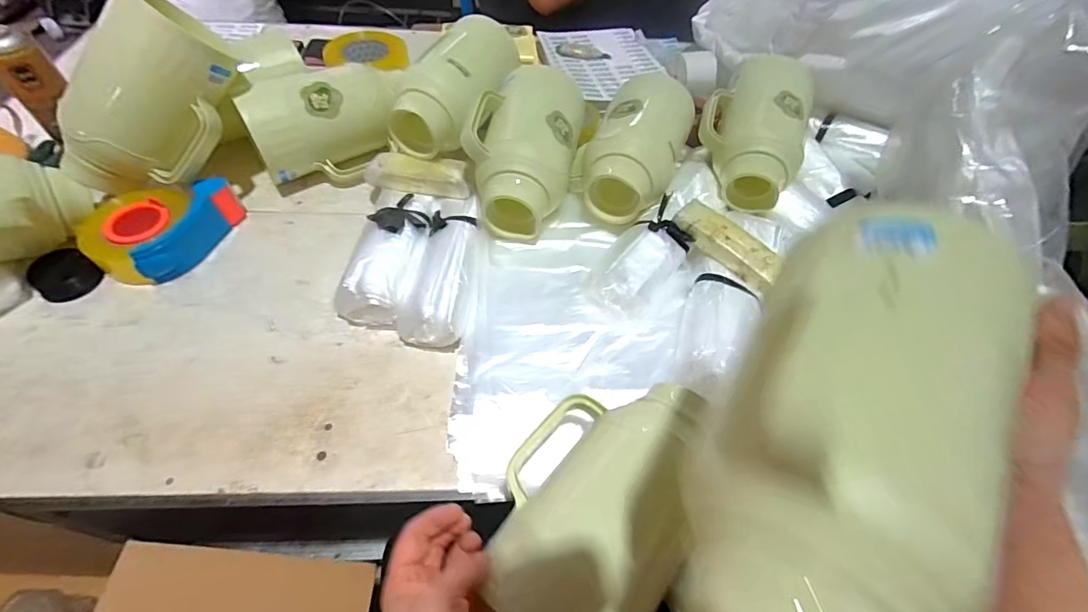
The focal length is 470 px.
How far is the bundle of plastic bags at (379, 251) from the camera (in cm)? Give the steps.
Edges: (414, 195), (359, 326)
Physical span ~ 19.0 cm
Span in pixels = sqrt((414 - 359)**2 + (326 - 195)**2) = 142 px
Distance = focal length * physical span / span in pixels = 470 * 19.0 / 142 = 62.9 cm
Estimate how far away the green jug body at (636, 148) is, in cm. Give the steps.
Edges: (680, 82), (593, 217)
Physical span ~ 24.4 cm
Span in pixels = sqrt((680 - 593)**2 + (217 - 82)**2) = 161 px
Distance = focal length * physical span / span in pixels = 470 * 24.4 / 161 = 71.2 cm
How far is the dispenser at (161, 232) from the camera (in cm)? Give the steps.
Edges: (75, 243), (246, 212)
Physical span ~ 23.6 cm
Span in pixels = sqrt((246 - 75)**2 + (243 - 212)**2) = 174 px
Distance = focal length * physical span / span in pixels = 470 * 23.6 / 174 = 63.7 cm
